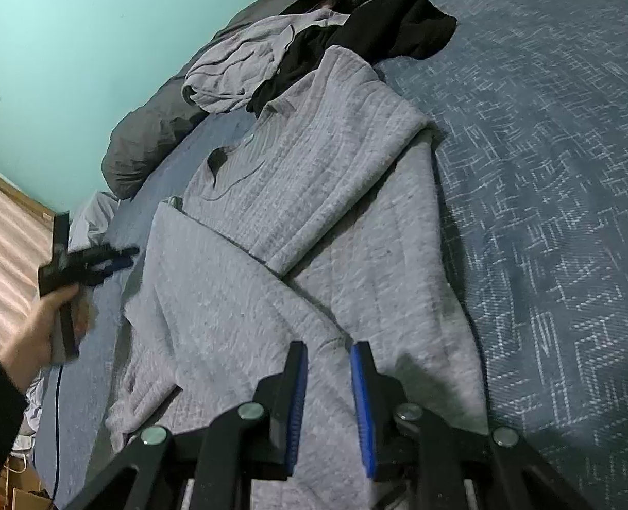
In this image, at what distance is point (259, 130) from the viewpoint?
0.447 metres

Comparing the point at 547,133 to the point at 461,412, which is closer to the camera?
the point at 461,412

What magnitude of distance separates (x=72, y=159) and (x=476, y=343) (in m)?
1.941

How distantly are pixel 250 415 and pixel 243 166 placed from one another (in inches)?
14.91

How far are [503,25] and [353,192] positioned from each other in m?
0.268

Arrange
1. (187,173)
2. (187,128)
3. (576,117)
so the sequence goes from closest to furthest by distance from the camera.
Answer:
(576,117), (187,173), (187,128)

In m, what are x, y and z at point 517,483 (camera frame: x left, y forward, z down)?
(-0.043, 0.043, 0.049)

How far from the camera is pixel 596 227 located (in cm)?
9.9

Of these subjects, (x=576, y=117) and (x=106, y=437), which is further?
(x=106, y=437)

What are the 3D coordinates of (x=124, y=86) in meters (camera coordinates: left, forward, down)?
(0.825, 1.042, -0.737)

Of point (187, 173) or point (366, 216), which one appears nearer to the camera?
point (366, 216)

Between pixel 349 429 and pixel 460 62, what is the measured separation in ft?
1.022

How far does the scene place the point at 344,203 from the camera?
8.41 inches

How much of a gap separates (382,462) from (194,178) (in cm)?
51.5

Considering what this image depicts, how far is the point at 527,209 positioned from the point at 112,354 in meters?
0.568

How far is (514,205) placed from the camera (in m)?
0.139

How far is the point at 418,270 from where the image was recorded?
0.458 feet

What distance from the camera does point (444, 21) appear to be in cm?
28.0

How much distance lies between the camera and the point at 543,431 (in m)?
0.078

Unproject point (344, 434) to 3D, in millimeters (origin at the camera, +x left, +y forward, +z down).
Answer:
(-13, 123, 79)

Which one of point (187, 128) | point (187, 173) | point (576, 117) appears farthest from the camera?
point (187, 128)

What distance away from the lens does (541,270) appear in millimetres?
114

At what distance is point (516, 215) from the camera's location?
13.7 centimetres
